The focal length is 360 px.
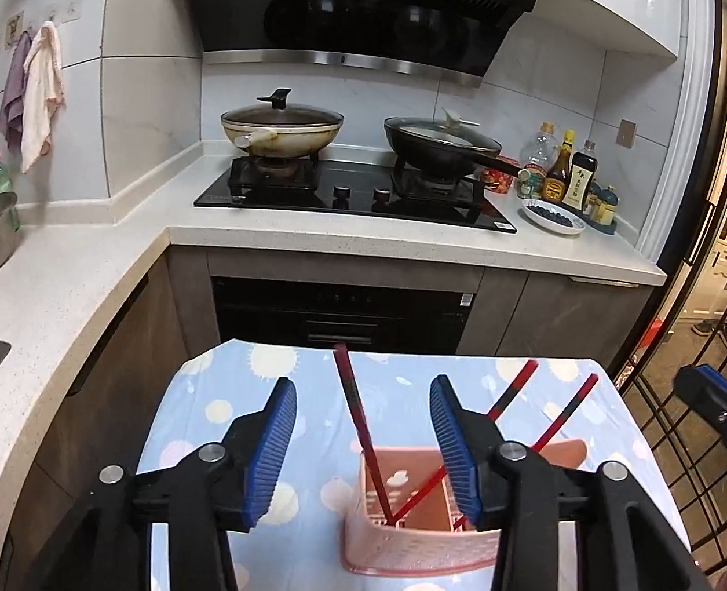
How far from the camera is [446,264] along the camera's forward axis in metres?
0.737

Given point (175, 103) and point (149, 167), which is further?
point (175, 103)

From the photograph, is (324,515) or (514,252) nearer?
(324,515)

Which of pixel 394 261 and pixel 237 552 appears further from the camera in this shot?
pixel 394 261

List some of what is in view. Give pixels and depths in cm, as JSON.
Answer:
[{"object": "blue dotted tablecloth", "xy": [221, 412], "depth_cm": 38.3}, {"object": "L-shaped counter", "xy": [337, 250], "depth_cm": 69.0}, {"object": "pink perforated utensil basket", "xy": [418, 546], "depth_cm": 19.5}]

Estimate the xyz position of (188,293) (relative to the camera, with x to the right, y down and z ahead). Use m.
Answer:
(-0.395, -0.004, 0.738)

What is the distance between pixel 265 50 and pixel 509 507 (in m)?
1.176

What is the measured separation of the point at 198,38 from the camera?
814 millimetres

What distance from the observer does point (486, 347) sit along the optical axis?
898mm

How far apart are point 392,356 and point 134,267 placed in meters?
0.446

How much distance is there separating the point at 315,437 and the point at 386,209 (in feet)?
1.835

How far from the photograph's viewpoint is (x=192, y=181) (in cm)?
84.9

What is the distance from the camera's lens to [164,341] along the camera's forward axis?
2.252 feet

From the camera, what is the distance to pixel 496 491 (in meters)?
0.066

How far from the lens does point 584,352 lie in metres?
0.956

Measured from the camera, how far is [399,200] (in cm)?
86.5

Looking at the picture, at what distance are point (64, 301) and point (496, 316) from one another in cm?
89.9

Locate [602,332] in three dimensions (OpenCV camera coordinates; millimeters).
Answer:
(730, 117, 912)
